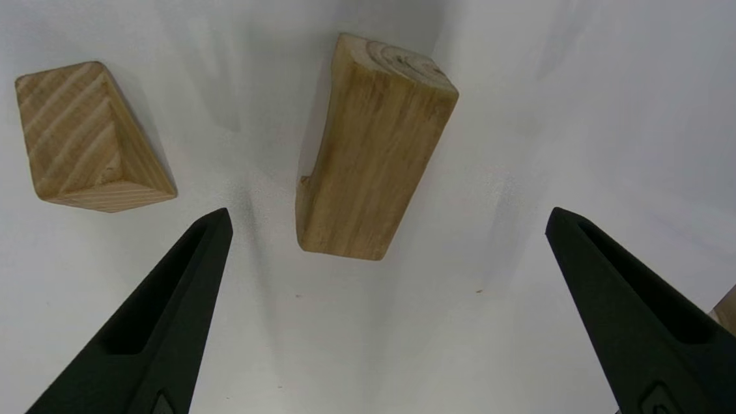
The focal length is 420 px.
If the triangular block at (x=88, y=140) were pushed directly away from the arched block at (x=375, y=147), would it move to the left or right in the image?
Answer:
Left.
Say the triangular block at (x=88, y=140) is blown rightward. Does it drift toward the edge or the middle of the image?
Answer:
The middle.
